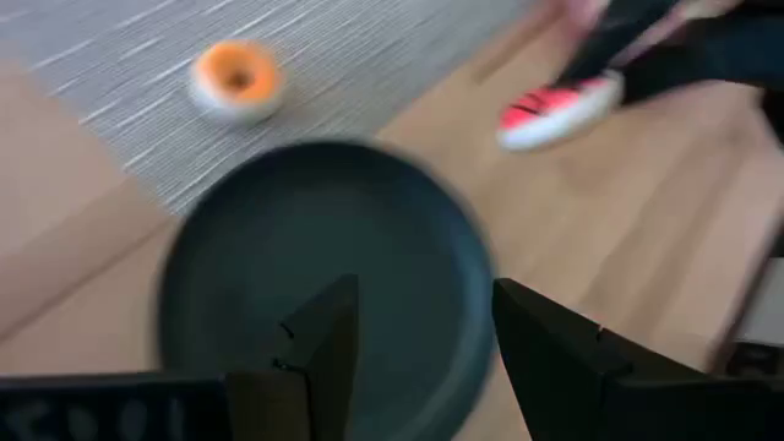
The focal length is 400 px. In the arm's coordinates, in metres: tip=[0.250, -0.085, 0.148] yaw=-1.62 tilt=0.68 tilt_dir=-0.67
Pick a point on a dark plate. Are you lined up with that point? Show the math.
Dark plate: at (308, 259)
Going straight down, the gripper lands at: (307, 298)
Error right in the picture ≈ -0.001 m
Error up in the picture ≈ 0.024 m
Picture right, in the arm's axes = (cos(yaw), sin(yaw)) = (cos(-1.62), sin(-1.62)) = (-0.049, -0.999)
Picture up, in the arm's axes = (-sin(yaw), cos(yaw)) = (0.999, -0.049)
Move = error right * picture right + error up * picture up = -0.001 * (-0.049, -0.999) + 0.024 * (0.999, -0.049) = (0.024, 0.000) m
Target = tip + move = (0.250, -0.085) + (0.024, 0.000) = (0.274, -0.085) m
Length of the move = sqrt(0.024^2 + 0.000^2) = 0.024 m
Lined up (within 0.02 m)? 0.024 >= 0.02, so no
